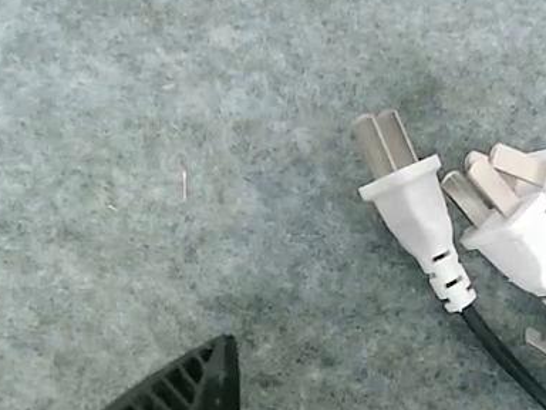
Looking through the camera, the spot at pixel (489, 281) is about 17.1 centimeters away.
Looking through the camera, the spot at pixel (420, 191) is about 16.1 centimeters away.
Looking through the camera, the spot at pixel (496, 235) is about 15.9 centimeters away.
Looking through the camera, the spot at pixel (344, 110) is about 18.1 centimeters away.
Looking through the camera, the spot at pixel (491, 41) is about 19.3 centimeters away.
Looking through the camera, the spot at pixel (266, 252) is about 16.6 centimeters away.
